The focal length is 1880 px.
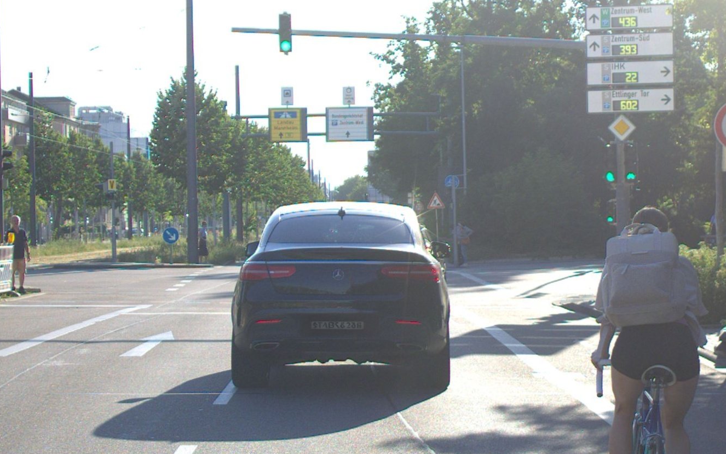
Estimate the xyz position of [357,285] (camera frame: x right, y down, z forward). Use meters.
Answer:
(-0.04, 0.51, 16.37)

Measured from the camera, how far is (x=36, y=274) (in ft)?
137

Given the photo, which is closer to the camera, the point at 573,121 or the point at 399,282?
the point at 399,282

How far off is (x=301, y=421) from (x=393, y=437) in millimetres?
1350

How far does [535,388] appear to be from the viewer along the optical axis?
17560 mm

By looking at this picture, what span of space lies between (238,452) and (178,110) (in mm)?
64615

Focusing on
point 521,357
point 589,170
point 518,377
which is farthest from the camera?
point 589,170

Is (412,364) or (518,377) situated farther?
(518,377)

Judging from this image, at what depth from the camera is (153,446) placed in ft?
42.4

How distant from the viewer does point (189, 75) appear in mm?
76837

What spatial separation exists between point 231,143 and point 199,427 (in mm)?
61906

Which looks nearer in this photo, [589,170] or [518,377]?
[518,377]

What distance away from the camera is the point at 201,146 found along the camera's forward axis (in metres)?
75.6

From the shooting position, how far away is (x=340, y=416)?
15.1m

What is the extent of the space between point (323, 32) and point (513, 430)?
86.4 ft

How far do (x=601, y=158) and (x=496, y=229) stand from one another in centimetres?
629

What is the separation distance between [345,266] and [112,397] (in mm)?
2428

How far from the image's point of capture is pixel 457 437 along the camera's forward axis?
13499 mm

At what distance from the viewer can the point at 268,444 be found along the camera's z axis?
1306 cm

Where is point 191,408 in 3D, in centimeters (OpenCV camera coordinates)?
(-143, 151, 1563)

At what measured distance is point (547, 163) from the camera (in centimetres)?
7500

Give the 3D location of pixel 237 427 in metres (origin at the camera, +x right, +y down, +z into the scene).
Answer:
(-0.95, 1.51, 14.21)

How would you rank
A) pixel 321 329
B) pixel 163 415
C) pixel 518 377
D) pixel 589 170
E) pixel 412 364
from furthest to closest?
pixel 589 170
pixel 518 377
pixel 412 364
pixel 321 329
pixel 163 415
